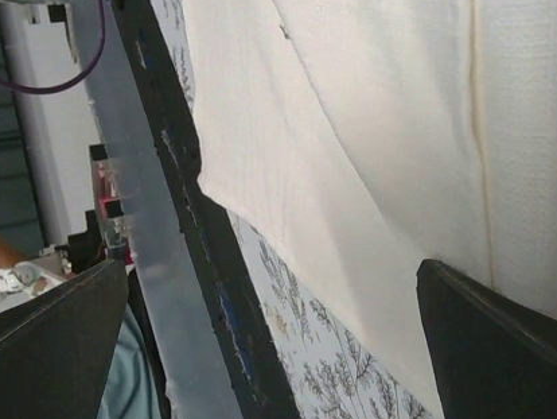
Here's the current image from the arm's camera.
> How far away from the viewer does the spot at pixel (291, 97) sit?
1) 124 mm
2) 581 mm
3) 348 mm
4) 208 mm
4)
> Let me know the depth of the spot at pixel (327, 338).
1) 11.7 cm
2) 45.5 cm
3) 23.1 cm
3)
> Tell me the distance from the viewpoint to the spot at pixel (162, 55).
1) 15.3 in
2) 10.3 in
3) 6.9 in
1)
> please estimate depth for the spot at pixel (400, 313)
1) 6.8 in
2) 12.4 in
1)
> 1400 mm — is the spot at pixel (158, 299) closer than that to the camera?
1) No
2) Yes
2)
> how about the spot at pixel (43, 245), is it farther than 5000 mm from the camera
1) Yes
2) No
2)
